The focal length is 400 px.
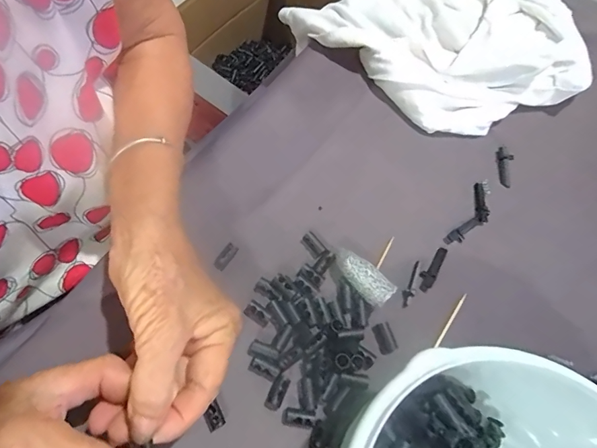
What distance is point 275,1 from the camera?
872 millimetres

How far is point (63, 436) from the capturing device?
0.17m

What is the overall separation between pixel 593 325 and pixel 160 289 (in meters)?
0.30

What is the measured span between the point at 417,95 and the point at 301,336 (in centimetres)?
22.6

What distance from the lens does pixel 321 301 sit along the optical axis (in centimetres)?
29.4

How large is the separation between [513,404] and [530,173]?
18.5 centimetres

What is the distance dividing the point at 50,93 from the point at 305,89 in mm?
233

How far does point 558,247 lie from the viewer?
34.7cm

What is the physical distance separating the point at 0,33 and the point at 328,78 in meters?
0.28

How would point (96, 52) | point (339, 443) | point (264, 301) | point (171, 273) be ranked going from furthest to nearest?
point (264, 301) → point (339, 443) → point (96, 52) → point (171, 273)

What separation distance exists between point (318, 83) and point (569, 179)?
22.3 centimetres

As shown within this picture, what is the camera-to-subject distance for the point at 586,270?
0.34m

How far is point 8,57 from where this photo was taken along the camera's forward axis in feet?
0.56

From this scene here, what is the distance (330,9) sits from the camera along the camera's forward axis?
40.5 centimetres

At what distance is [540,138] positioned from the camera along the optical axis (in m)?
0.38

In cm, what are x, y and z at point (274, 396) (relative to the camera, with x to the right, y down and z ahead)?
(-1.8, 10.8, 26.5)

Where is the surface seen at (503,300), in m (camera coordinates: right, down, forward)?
(0.143, 0.053, 0.325)

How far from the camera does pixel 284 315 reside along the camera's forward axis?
286mm

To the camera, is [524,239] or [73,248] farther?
[524,239]

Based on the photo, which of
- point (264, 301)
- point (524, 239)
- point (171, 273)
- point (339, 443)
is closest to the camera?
point (171, 273)

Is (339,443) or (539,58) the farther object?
(539,58)

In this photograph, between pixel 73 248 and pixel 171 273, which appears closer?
pixel 171 273

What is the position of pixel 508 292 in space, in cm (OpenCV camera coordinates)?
(14.8, 4.8, 32.8)
